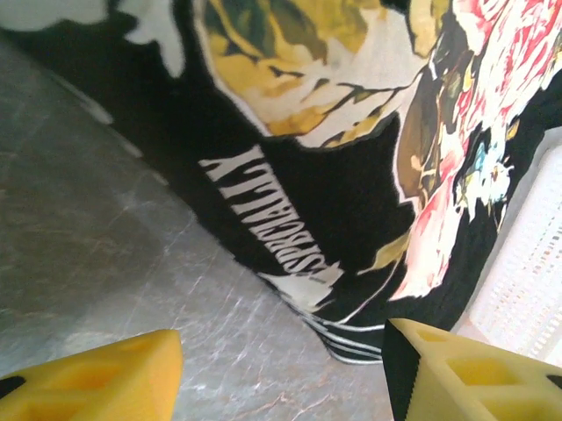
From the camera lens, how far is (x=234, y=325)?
14.7 cm

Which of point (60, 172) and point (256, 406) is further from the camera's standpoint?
point (256, 406)

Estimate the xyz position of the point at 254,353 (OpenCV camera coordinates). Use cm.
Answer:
(-1.1, 6.9, 16.7)

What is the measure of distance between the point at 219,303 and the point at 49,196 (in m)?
0.074

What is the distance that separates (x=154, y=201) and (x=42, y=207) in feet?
0.087

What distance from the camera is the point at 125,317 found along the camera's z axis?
107mm

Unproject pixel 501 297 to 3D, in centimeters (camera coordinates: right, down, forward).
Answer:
(30.1, 11.6, 45.8)

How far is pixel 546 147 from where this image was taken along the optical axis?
381mm

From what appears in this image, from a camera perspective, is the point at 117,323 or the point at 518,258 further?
the point at 518,258

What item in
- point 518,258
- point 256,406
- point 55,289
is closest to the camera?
point 55,289

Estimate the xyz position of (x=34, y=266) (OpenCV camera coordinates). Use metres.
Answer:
(-0.058, 0.013, 0.083)

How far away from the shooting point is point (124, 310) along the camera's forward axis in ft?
0.346

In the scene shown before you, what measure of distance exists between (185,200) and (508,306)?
0.499 m

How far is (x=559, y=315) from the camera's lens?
0.394 metres

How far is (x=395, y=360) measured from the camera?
8.1cm

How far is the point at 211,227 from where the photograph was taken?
0.363 feet

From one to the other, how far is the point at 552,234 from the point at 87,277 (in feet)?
1.548

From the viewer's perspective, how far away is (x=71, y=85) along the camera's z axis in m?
0.070

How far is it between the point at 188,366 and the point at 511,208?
41.6cm

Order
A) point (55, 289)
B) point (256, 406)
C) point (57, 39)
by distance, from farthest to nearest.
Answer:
point (256, 406)
point (55, 289)
point (57, 39)

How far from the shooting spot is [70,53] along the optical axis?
66 millimetres

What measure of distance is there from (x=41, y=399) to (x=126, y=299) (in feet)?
0.154

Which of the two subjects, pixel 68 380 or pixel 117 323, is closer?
pixel 68 380
